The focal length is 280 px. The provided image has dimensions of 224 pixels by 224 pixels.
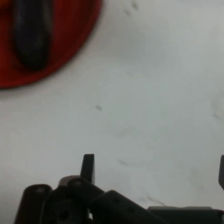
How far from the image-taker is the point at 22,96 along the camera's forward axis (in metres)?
0.33

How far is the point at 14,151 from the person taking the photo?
33.7 cm

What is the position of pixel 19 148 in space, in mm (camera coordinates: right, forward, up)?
(-110, 337, -43)

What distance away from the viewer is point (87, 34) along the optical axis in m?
0.30

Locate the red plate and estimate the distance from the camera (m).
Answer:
(71, 42), 0.314 m

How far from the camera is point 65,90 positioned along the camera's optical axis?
0.33m

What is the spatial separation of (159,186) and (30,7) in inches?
9.74

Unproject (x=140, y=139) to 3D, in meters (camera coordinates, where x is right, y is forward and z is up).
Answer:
(0.034, 0.337, -0.033)

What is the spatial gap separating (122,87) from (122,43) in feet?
0.17

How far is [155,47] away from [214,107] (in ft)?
0.32

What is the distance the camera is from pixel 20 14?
29.3 cm

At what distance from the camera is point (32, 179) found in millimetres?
338

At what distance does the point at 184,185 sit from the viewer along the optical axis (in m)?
0.34

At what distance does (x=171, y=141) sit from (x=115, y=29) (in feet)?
0.48

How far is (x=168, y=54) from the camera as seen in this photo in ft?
1.08
